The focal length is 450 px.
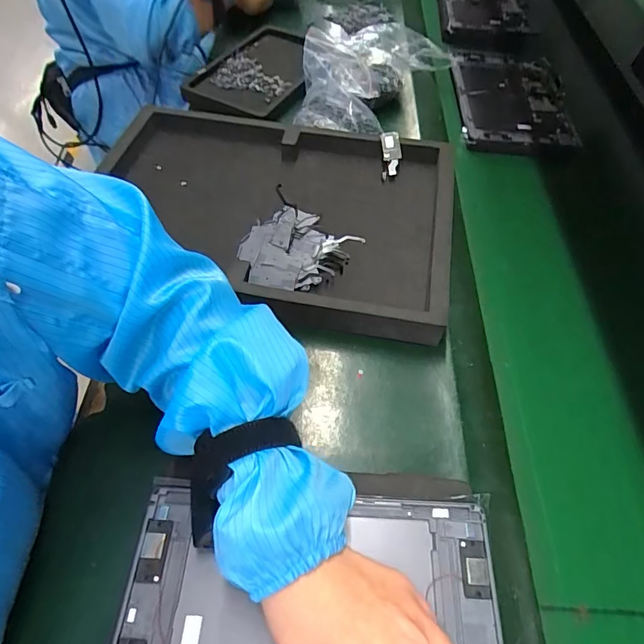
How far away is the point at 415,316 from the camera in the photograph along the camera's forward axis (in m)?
0.432

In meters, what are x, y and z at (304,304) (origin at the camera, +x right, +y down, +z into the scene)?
(-0.016, -0.017, 0.438)

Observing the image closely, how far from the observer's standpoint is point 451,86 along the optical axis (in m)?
0.735

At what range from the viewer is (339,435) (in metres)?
0.406

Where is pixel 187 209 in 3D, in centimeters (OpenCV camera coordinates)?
(-16.5, -13.8, 55.6)

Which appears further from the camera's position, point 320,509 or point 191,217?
point 191,217

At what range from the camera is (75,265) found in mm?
264

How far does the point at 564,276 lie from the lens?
0.543 metres

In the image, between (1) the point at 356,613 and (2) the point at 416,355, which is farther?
(2) the point at 416,355

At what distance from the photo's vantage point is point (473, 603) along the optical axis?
31.2 centimetres

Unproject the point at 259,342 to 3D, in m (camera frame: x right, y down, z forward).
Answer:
(-0.042, 0.014, 0.301)

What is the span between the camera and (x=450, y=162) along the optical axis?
1.909 feet

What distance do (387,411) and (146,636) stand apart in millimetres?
248

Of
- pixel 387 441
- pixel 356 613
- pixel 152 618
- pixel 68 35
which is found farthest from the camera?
pixel 68 35

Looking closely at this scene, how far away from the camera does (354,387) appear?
432 millimetres

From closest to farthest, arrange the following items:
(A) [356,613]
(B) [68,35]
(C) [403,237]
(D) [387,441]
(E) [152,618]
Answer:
(A) [356,613] → (E) [152,618] → (D) [387,441] → (C) [403,237] → (B) [68,35]

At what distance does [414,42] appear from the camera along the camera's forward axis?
2.480ft

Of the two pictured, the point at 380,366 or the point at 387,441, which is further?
the point at 380,366

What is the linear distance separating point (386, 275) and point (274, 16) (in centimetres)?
62.8

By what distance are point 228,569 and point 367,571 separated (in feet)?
0.259

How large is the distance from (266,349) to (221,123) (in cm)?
43.2

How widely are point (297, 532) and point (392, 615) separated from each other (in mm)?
68
